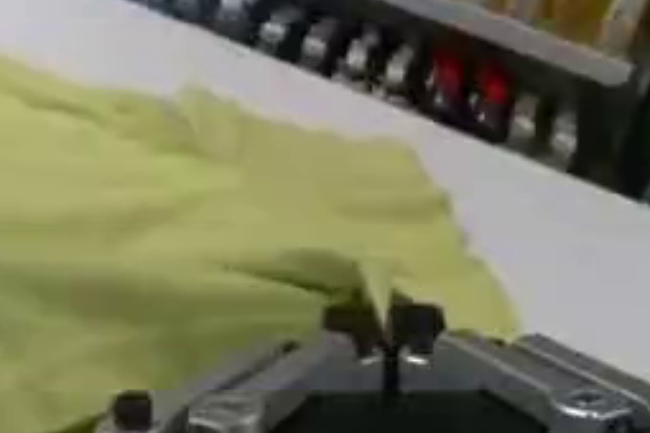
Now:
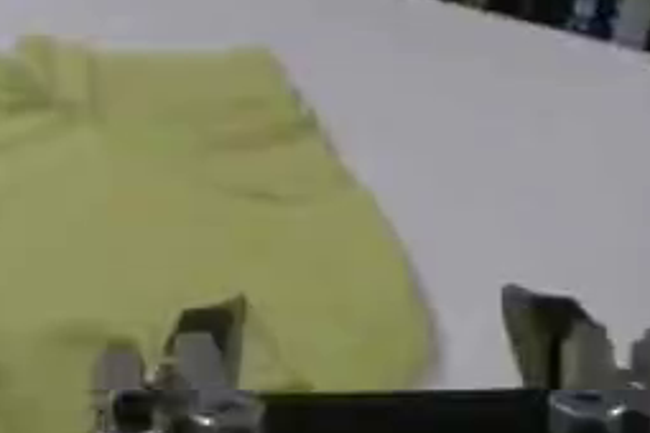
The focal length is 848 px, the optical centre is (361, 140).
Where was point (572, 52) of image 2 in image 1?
out of view
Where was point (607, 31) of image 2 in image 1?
out of view
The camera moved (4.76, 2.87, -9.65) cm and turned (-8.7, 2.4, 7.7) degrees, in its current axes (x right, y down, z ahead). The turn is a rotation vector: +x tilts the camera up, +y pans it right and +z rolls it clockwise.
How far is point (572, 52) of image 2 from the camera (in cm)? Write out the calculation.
Same point in image 1: out of view, so can't triangulate
Depth ≈ 65.7 cm
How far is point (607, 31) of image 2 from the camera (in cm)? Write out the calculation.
Same point in image 1: out of view, so can't triangulate
Depth ≈ 143.2 cm
